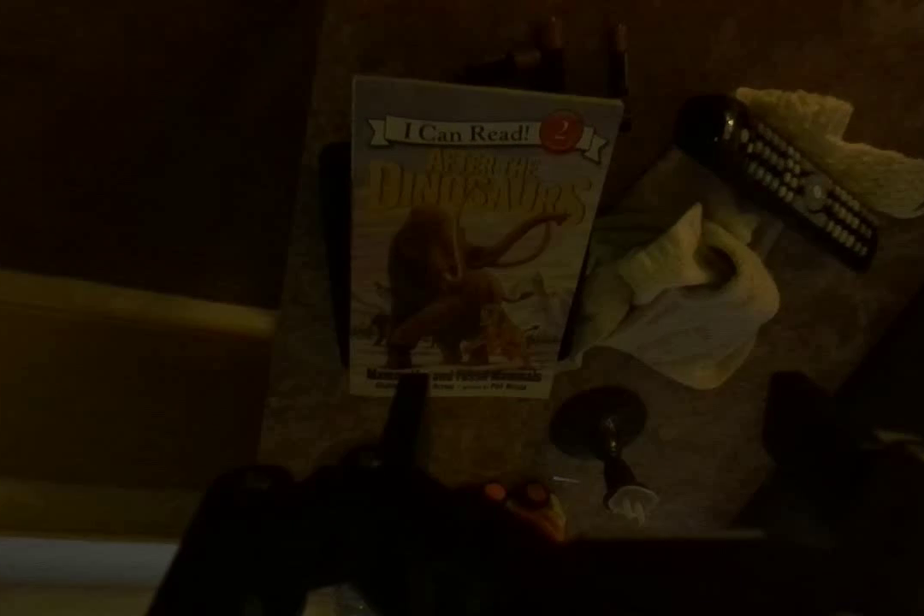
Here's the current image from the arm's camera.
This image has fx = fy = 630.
- To move the view from the book near [477, 159] over to the remote control near [725, 138], should the camera pan right or left? Format: JSON
- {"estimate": "right"}
- Which side, right or left, should the arm veer to avoid clipping the remote control near [725, 138]? Format: JSON
- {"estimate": "left"}
